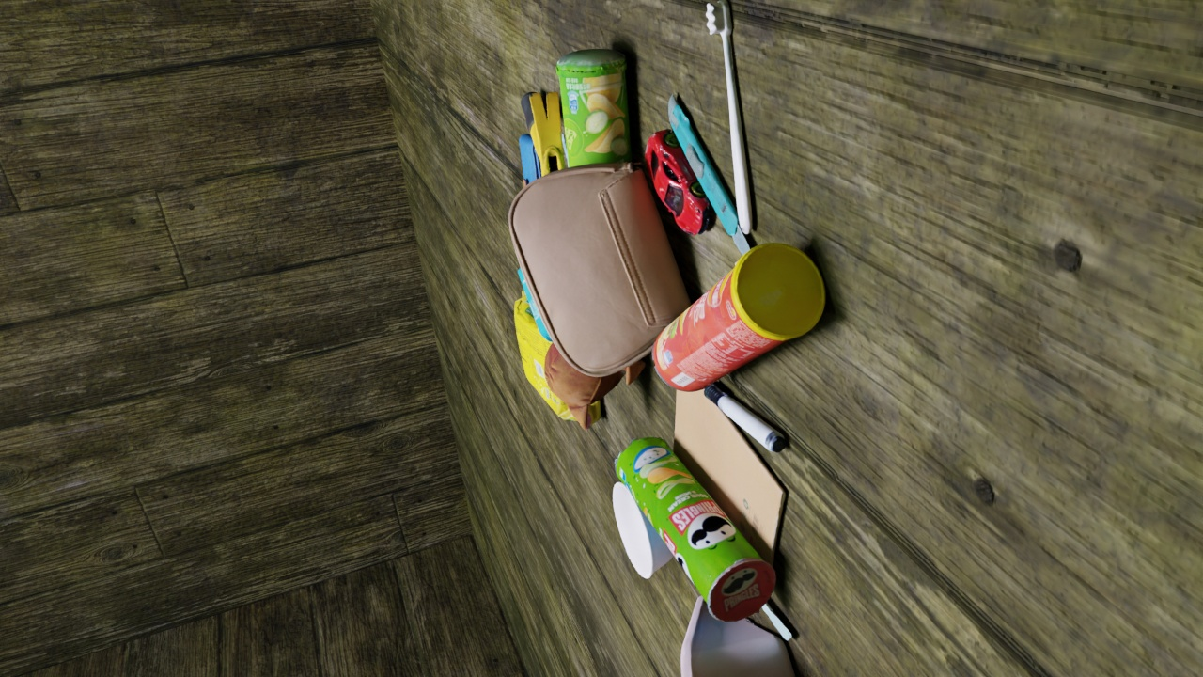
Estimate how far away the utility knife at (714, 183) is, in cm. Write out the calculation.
Edges: (669, 100), (747, 251)
Real span across the line of sight ≈ 14.6 cm
Apparent span = √((747 - 669)² + (251 - 100)²) = 170 px
Focal length ≈ 860 px
Depth = focal length × real span / apparent span = 860 × 14.6 / 170 = 73.9 cm
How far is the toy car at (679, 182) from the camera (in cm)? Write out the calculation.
Edges: (651, 135), (701, 233)
Real span across the line of sight ≈ 10.1 cm
Apparent span = √((701 - 651)² + (233 - 135)²) = 110 px
Depth = focal length × real span / apparent span = 860 × 10.1 / 110 = 79.0 cm
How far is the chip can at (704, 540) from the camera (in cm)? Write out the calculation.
Edges: (622, 451), (759, 610)
Real span across the line of sight ≈ 21.7 cm
Apparent span = √((759 - 622)² + (610 - 451)²) = 210 px
Depth = focal length × real span / apparent span = 860 × 21.7 / 210 = 88.9 cm
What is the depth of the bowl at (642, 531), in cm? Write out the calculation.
Edges: (613, 486), (665, 564)
Real span across the line of sight ≈ 11.4 cm
Apparent span = √((665 - 613)² + (564 - 486)²) = 94 px
Depth = focal length × real span / apparent span = 860 × 11.4 / 94 = 104.3 cm
